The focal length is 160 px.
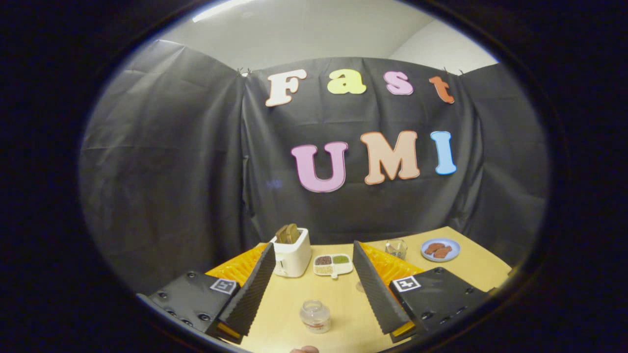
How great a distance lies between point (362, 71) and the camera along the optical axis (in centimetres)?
79.2

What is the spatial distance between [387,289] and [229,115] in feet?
3.399

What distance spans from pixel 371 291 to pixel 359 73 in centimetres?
117.5

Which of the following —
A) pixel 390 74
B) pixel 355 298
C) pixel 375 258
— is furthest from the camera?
pixel 390 74

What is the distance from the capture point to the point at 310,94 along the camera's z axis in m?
0.838

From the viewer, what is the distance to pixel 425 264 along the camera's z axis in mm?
451

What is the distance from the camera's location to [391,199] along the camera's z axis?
82.0 cm

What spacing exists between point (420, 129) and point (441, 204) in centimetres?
54.9

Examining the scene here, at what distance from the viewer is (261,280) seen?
9.2 centimetres

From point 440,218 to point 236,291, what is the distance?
3.692 feet

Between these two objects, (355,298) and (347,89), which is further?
(347,89)

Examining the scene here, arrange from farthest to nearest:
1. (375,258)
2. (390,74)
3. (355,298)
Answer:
(390,74) → (355,298) → (375,258)

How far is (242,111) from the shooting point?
34.11 inches

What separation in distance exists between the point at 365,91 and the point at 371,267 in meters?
1.027

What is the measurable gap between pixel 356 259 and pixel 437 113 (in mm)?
1165

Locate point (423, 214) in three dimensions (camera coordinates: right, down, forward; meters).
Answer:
(0.633, 0.225, 0.805)

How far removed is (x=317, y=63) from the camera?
2.693ft

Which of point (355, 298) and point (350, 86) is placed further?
point (350, 86)

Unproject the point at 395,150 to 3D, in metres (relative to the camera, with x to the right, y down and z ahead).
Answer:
(0.430, -0.205, 0.804)

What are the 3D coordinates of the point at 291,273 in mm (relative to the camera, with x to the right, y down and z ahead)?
(-95, 367, 477)

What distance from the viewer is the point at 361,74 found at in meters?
0.795

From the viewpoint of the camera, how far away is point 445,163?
777mm

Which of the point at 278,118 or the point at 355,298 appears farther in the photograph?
the point at 278,118
